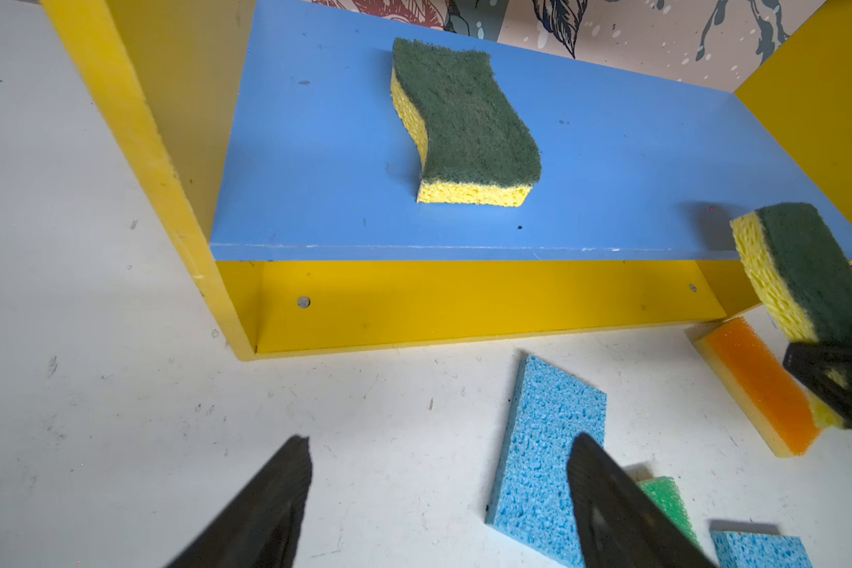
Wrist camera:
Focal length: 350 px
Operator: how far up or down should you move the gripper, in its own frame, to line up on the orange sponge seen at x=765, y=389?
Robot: down: 18.5 cm
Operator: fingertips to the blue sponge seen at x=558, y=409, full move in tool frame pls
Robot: right: 10.1 cm, down: 14.8 cm, forward: 13.6 cm
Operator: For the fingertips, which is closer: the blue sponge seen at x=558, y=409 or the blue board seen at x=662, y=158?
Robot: the blue sponge
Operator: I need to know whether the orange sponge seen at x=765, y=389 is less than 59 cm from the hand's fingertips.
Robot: yes
